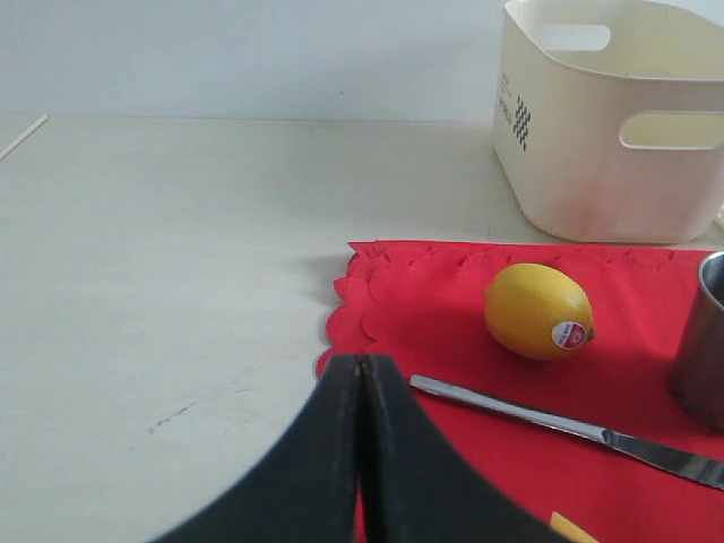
gripper aim correction toward the knife at (566, 424): Right 0.11 m, then down 0.13 m
L/R of the cloth at (419, 306) w.r.t. gripper: Right
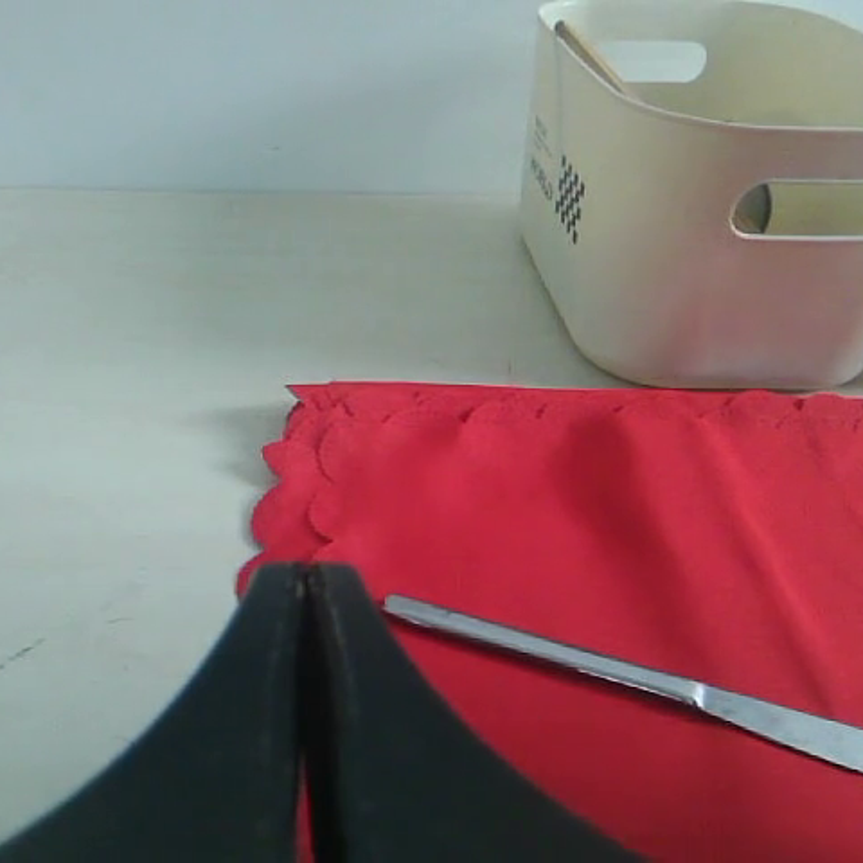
gripper aim correction toward the metal knife at (630, 678): Right 0.11 m, then down 0.13 m
L/R of the cream bin at (702, 236) w.r.t. gripper: Right
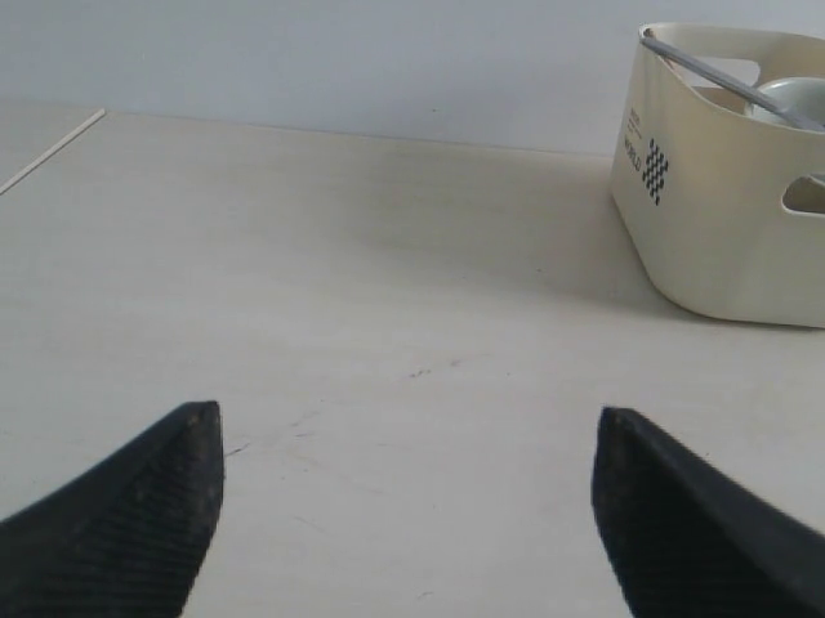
L/R of the bin at (722, 219) w.r.t. gripper: Right
